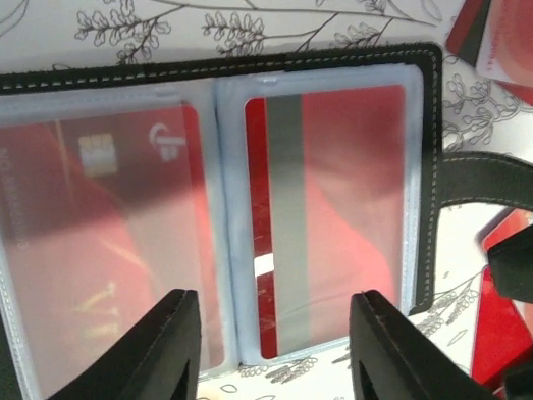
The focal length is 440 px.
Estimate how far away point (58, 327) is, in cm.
12.4
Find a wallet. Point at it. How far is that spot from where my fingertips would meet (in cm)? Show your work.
Where the fingertips would meet: at (277, 313), depth ~ 9.5 cm
Wallet: at (241, 180), depth ~ 13.0 cm
Ahead = object depth - fingertip depth = 13.0 - 9.5 = 3.5 cm
Right of the fingertips ~ -1.0 cm
Down from the fingertips ~ -2.7 cm
Straight-line distance = sqrt(ahead**2 + right**2 + down**2) = sqrt(3.5**2 + (-1.0)**2 + (-2.7)**2) = 4.5 cm
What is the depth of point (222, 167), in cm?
12.9
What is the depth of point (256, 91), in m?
0.124
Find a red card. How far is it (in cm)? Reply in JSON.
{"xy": [325, 137], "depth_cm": 13.4}
